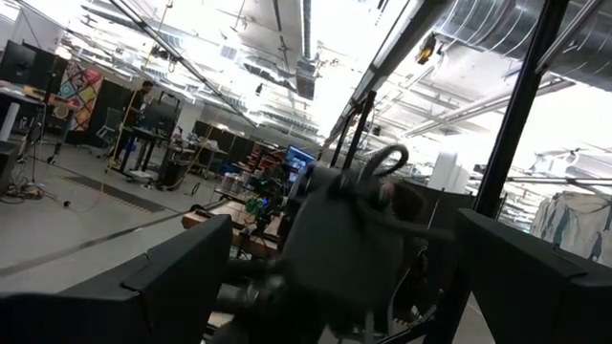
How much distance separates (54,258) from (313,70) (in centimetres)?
382.3

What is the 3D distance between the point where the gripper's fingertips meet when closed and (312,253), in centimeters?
5.5

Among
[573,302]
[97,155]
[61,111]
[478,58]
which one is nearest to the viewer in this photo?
[573,302]

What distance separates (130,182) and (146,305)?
248.86 inches

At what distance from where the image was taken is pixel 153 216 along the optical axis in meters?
4.406

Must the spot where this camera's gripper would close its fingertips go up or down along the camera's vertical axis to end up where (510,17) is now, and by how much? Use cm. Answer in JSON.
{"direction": "up", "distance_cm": 105.0}

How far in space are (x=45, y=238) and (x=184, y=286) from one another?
3.611m

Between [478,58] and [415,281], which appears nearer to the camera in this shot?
[415,281]

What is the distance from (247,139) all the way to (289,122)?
90.4cm

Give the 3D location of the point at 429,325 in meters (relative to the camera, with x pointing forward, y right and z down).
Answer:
(0.684, 0.271, 0.335)

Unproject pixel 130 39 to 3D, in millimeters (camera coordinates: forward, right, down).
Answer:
(5509, -3185, -2425)

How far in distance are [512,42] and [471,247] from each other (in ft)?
8.682

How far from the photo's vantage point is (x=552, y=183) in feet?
12.959

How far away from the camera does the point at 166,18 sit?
5065 millimetres

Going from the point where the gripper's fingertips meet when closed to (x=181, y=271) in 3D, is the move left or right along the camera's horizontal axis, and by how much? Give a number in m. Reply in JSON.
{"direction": "left", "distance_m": 0.040}

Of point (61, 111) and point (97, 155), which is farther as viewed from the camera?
point (97, 155)

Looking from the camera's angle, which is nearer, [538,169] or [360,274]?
[360,274]

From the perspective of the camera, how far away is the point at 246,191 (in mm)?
2299

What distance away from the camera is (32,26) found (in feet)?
15.150

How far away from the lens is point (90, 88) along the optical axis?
5341 millimetres

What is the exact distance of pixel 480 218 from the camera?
0.094 m

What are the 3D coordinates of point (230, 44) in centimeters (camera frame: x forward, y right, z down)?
(529.5, -132.1, -223.5)

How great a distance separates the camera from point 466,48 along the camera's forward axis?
3.116 metres

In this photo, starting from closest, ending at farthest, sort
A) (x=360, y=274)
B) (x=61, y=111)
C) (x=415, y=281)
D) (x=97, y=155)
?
1. (x=360, y=274)
2. (x=415, y=281)
3. (x=61, y=111)
4. (x=97, y=155)

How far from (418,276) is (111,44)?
6.217 m

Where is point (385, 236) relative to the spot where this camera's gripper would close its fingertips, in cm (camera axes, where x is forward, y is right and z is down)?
(6.3, 3.3, 1.6)

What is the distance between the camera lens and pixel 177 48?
5502 millimetres
